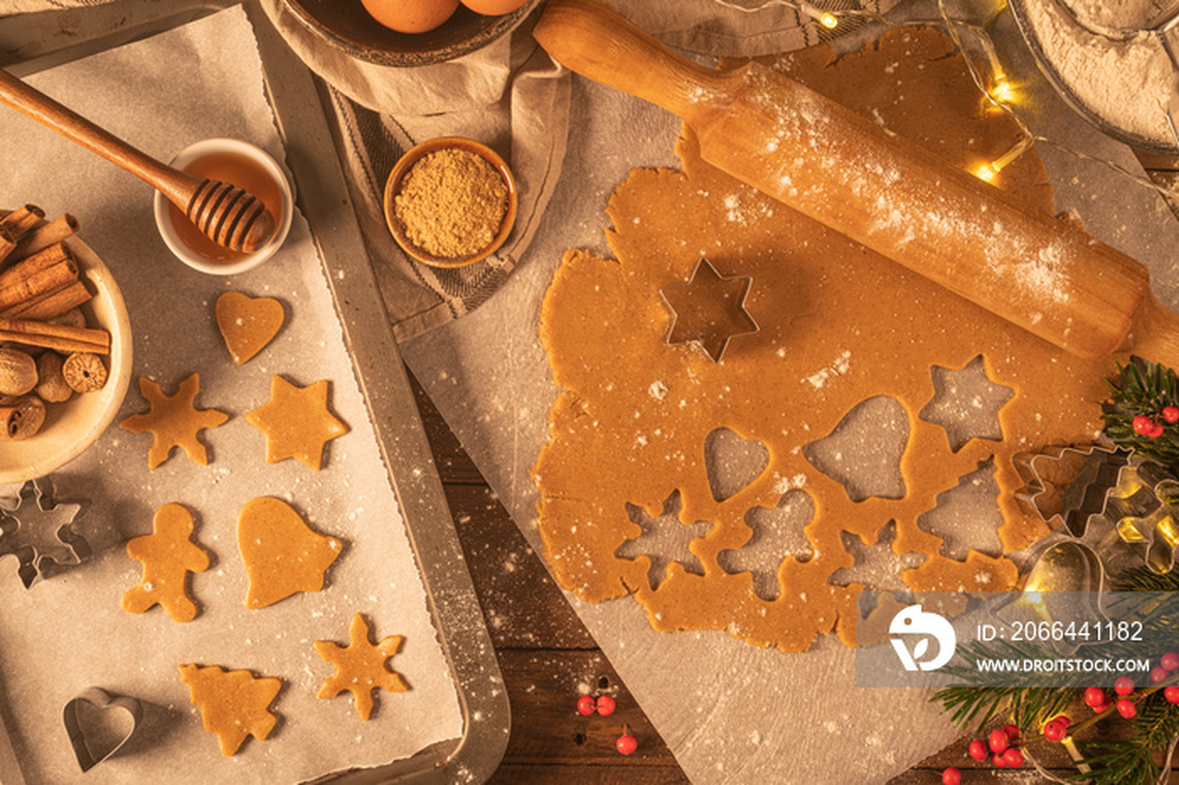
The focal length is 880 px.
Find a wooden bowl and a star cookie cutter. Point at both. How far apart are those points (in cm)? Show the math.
Wooden bowl: pixel (408, 165), depth ≈ 44.3 cm
Star cookie cutter: pixel (708, 310), depth ≈ 45.5 cm
Difference across the image ≈ 16.8 cm
Depth difference = 45.5 - 44.3 = 1.2 cm
Total distance = √(difference across the image² + depth difference²) = √(16.8² + 1.2²) = 16.8 cm
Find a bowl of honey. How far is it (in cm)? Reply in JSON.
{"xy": [231, 172], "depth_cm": 43.0}
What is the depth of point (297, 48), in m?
0.422
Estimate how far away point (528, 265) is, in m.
0.470
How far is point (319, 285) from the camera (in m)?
0.444
